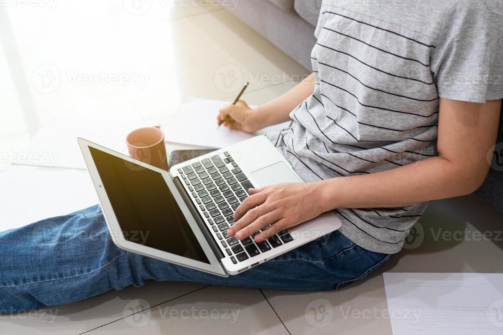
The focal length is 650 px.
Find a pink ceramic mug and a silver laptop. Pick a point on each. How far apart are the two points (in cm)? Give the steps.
Pink ceramic mug: pixel (148, 146), depth ≈ 115.8 cm
Silver laptop: pixel (195, 206), depth ≈ 105.6 cm
Offset across the image ≈ 13.7 cm
Depth offset = 115.8 - 105.6 = 10.2 cm
Total distance = √(offset across the image² + depth offset²) = √(13.7² + 10.2²) = 17.1 cm
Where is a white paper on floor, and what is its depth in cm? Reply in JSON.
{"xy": [67, 144], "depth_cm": 144.1}
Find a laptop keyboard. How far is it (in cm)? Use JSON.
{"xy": [223, 202], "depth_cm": 105.5}
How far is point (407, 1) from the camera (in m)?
0.910
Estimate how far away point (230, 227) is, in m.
0.995
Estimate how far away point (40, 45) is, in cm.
193.7
